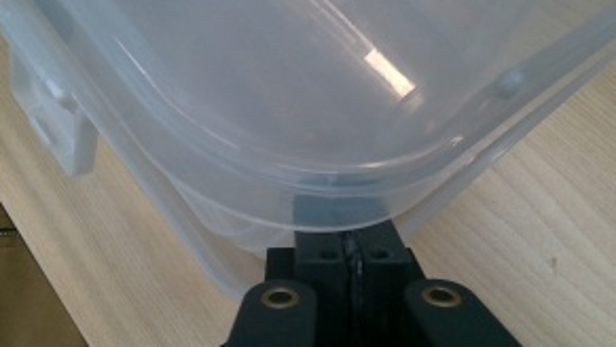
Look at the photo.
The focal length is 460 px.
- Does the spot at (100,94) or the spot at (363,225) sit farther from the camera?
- The spot at (100,94) sits farther back.
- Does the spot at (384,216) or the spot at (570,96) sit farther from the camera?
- The spot at (570,96) sits farther back.
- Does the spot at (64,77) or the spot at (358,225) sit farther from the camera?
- The spot at (64,77) sits farther back.
